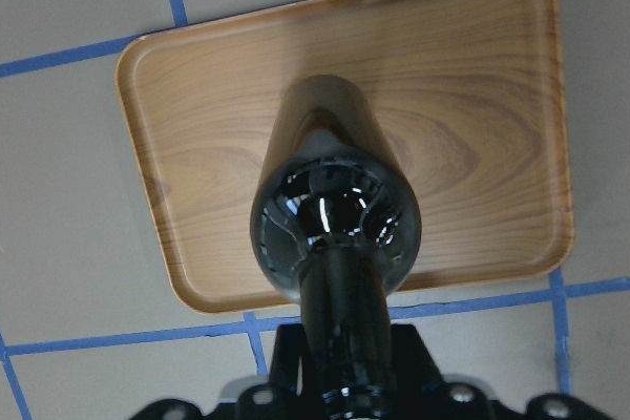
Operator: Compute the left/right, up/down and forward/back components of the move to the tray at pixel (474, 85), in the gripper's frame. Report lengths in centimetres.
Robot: 10.3cm right, 10.4cm up and 18.9cm forward.
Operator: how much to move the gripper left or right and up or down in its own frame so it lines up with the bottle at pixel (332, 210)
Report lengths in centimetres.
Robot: 0.4cm left and 4.4cm up.
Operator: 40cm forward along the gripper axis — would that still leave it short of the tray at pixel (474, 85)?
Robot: No.
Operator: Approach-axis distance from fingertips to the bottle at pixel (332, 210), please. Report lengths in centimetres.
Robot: 2.4cm.
